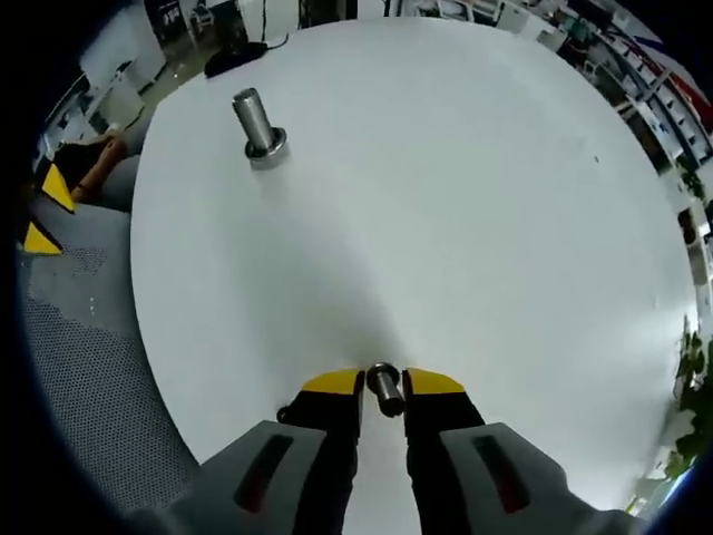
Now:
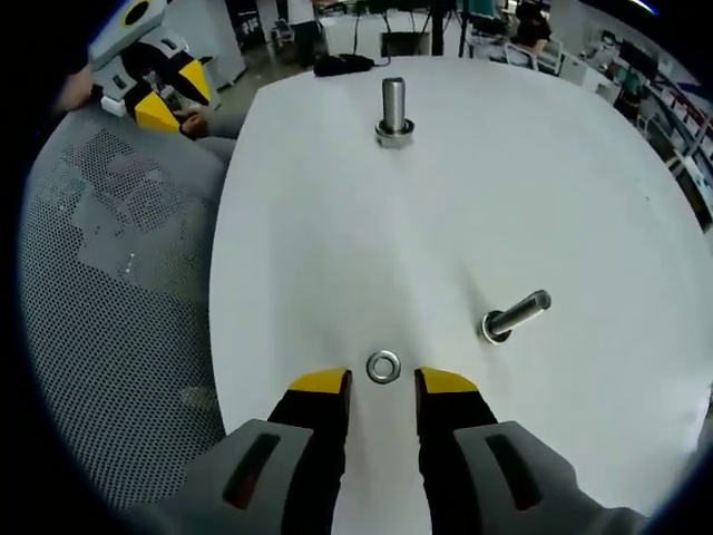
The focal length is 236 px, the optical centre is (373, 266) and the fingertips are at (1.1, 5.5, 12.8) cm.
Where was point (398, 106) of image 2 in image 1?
[259, 121]
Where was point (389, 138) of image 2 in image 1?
[260, 159]
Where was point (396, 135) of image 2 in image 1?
[267, 153]
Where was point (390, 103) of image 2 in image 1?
[249, 120]
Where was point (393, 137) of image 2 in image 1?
[265, 157]
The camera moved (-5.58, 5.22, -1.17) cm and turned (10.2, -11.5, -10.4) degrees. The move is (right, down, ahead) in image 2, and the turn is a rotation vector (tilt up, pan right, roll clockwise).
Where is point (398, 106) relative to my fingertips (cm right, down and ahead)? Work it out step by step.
Same point in image 1: (259, 121)
Lens distortion: significant, but it mostly cancels in the depth
Without the rotation = (259, 121) rotated by (-10.2, 11.5, 10.4) degrees = (340, 169)
Shift in y = 169 − 106 = 63 px
Pixels from centre = 169 − 266 = -97 px
Depth = (focal length × move down − pixels from centre × move ahead) / shift = (236 × 5.22 − (-97) × (-1.17)) / 63 = (1231.92 − 113.49) / 63 = 1118.43 / 63 = 17.8 cm
Right of the camera ≈ 2.3 cm
Down from the camera ≈ -14.5 cm
Offset = (right, down, depth) − fingertips = (2.3, -14.5, 17.8) − (1.1, 5.5, 12.8) = (1.2, -20.0, 5.0) cm
Would closing now pinch that exact spot? no
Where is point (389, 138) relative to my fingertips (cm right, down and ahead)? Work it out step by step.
Same point in image 1: (260, 159)
Lens distortion: significant, but it mostly cancels in the depth
Without the rotation = (260, 159) rotated by (-10.2, 11.5, 10.4) degrees = (333, 199)
Shift in y = 199 − 138 = 61 px
Pixels from centre = 199 − 266 = -67 px
Depth = (focal length × move down − pixels from centre × move ahead) / shift = (236 × 5.22 − (-67) × (-1.17)) / 61 = (1231.92 − 78.39) / 61 = 1153.53 / 61 = 18.9 cm
Right of the camera ≈ 1.4 cm
Down from the camera ≈ -11.4 cm
Offset = (right, down, depth) − fingertips = (1.4, -11.4, 18.9) − (1.1, 5.5, 12.8) = (0.3, -16.9, 6.1) cm
Would closing now pinch that exact spot? no
